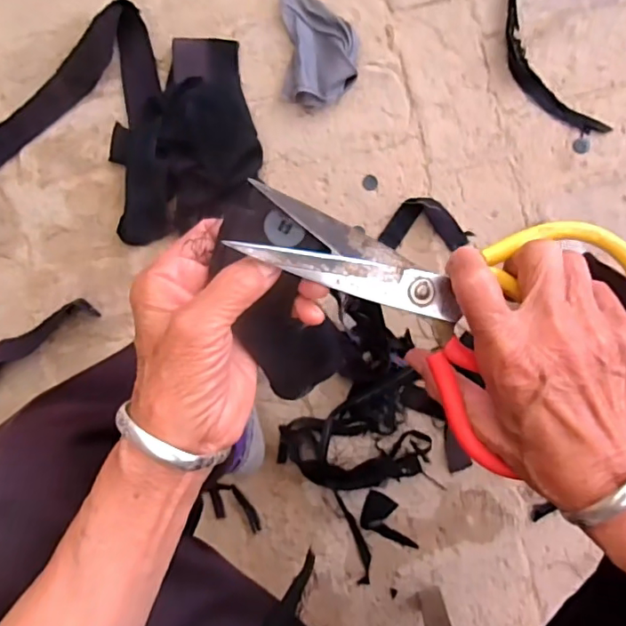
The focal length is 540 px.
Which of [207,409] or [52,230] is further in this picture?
[52,230]

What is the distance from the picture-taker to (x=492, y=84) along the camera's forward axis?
0.763m

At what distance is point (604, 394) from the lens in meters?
0.251

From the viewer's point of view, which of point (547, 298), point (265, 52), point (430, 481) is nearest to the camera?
point (547, 298)

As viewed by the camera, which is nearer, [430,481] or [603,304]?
[603,304]

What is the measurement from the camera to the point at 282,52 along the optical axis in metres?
0.798

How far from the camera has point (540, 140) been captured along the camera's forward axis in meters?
0.745

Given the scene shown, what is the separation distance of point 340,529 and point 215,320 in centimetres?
57.3

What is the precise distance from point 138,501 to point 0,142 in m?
0.784

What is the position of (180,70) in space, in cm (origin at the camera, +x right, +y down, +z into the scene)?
(-19.3, -35.5, 78.8)

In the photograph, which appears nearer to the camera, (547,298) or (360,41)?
(547,298)

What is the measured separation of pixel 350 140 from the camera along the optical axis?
777 mm

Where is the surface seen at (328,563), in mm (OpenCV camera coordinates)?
(21, 338, 732)

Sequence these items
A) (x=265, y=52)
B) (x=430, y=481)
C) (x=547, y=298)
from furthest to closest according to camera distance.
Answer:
(x=265, y=52)
(x=430, y=481)
(x=547, y=298)

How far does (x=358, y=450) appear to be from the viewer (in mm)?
742

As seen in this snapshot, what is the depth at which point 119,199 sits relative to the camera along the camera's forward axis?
0.792m

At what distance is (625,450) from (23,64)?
965 mm

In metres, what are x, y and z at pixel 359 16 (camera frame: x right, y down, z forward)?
(0.069, -0.437, 0.790)

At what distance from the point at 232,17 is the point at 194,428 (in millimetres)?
753

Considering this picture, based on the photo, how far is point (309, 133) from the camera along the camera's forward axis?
78.5cm

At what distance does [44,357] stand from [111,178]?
0.283m

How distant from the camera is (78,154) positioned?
819 millimetres

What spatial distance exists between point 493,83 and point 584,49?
5.12 inches
